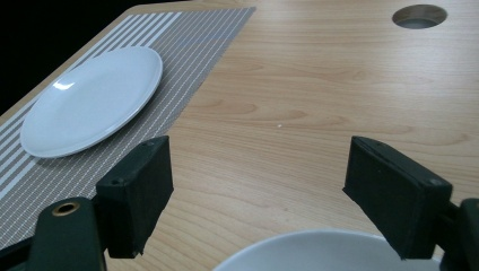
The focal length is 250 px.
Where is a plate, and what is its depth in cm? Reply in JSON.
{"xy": [85, 105], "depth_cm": 34.2}
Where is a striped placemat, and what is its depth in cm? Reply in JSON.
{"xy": [190, 36], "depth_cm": 38.5}
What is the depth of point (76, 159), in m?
0.277
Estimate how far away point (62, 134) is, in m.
0.312
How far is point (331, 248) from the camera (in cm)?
13.3
